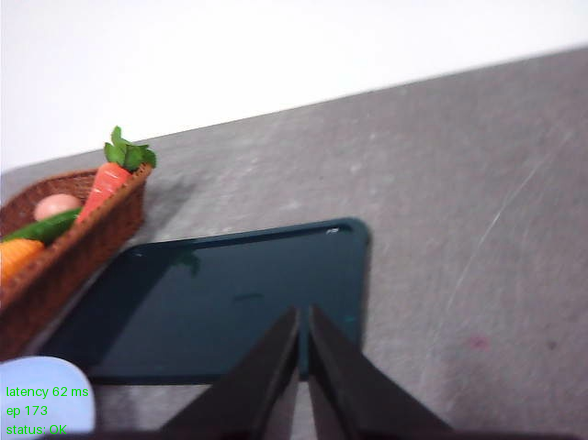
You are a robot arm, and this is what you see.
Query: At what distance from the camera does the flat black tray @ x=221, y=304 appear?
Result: The camera is 33.6 centimetres from the flat black tray @ x=221, y=304.
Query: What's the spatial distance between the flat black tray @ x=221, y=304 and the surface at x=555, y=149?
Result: My estimate is 33.7 centimetres.
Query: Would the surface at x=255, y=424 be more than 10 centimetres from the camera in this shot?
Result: no
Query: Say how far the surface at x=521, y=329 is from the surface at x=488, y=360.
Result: My estimate is 3.0 centimetres.
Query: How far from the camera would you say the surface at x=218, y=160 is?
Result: Approximately 62.2 centimetres.
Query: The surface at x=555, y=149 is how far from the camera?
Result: Close to 39.1 centimetres.
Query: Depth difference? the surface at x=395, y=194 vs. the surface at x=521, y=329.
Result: By about 16.0 centimetres.
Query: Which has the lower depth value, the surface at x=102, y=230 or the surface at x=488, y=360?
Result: The surface at x=488, y=360 is in front.
